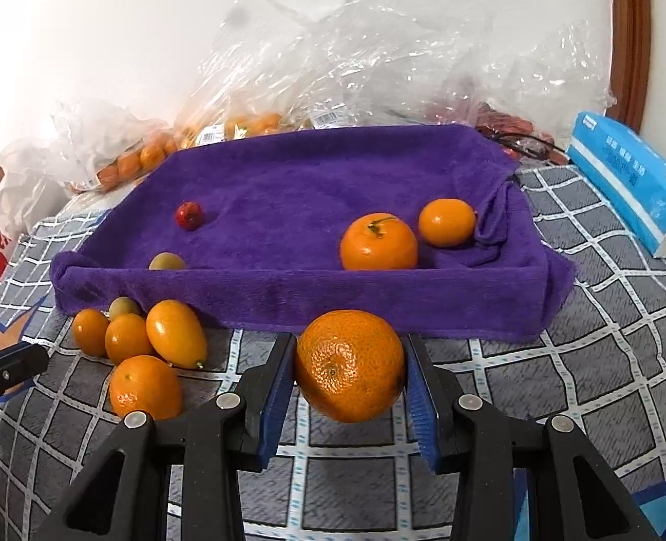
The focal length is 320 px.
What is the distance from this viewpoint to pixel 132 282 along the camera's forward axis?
0.170 meters

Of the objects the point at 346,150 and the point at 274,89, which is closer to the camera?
the point at 346,150

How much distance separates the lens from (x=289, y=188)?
0.911ft

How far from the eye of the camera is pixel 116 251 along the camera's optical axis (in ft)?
0.752

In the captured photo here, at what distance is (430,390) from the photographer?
8.1 centimetres

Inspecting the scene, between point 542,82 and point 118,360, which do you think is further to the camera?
point 542,82

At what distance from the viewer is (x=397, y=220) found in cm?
16.5

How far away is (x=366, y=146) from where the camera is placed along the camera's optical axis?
0.960ft

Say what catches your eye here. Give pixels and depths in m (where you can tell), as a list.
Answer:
- small yellow-green fruit (166,263)
- purple towel tray (395,306): 0.147 m
- small red fruit (189,215): 0.243 m
- blue tissue pack (636,178)

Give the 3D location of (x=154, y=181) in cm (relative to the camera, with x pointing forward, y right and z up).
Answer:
(28.6, -18.8, 9.2)

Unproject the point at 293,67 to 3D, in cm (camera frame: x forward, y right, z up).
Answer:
(33.6, -5.3, 25.3)

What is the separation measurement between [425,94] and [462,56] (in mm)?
59

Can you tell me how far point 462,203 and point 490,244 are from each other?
0.102 feet

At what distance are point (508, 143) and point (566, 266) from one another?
18.7 centimetres

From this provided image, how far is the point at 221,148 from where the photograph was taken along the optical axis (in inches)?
12.32

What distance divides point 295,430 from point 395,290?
7.9 cm

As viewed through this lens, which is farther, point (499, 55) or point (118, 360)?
point (499, 55)

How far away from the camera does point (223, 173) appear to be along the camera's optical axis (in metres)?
0.314
